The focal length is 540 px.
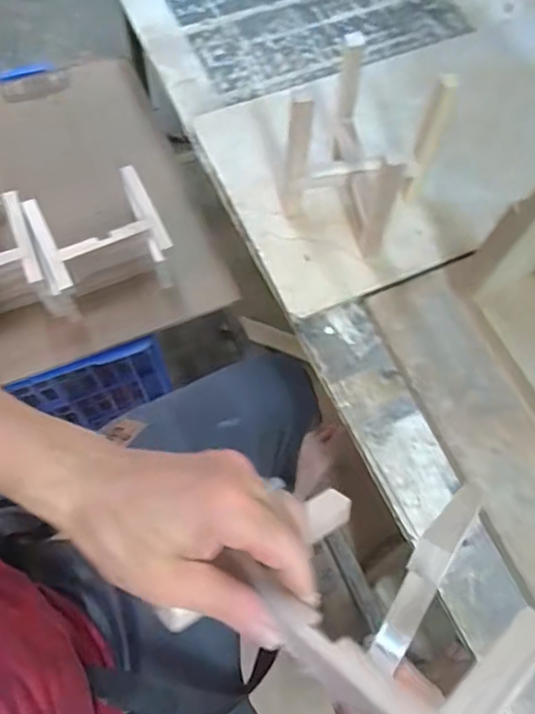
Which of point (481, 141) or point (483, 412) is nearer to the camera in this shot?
point (483, 412)

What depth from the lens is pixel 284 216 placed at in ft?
1.981

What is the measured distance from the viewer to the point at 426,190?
2.052 ft

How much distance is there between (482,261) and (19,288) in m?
0.588

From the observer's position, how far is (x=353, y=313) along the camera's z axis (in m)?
0.580

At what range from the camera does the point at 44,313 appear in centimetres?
78.2

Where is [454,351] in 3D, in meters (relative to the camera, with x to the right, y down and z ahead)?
(0.189, -0.006, 0.546)

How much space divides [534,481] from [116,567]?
1.313 feet

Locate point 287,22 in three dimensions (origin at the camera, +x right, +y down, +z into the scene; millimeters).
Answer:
(27, -455, 738)

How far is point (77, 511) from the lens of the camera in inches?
10.89

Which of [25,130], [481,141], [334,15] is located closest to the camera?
[481,141]

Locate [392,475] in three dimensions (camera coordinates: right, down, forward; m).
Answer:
(0.119, 0.113, 0.515)

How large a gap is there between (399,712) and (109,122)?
99.2cm

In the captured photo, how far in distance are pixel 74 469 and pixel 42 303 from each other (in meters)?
0.551

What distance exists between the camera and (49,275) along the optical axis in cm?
70.1

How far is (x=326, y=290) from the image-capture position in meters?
0.579

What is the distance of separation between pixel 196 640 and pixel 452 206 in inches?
20.85

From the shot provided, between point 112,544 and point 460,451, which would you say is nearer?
point 112,544

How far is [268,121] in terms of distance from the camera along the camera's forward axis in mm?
648

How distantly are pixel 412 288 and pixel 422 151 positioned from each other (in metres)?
0.140

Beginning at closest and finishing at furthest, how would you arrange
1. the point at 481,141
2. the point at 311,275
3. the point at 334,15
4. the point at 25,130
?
the point at 311,275, the point at 481,141, the point at 334,15, the point at 25,130

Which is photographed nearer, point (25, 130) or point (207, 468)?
point (207, 468)

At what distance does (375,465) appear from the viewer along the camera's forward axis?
52.1 centimetres
